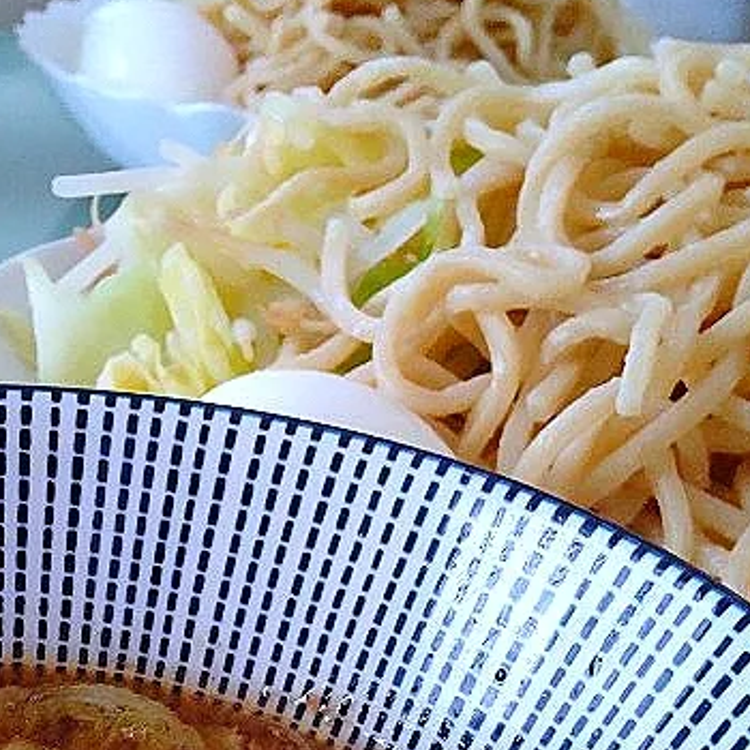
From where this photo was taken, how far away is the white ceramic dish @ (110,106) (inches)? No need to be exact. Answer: 29 inches
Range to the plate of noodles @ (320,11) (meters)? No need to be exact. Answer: 0.84 meters
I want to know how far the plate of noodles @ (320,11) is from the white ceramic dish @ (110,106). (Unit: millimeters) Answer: 141 millimeters
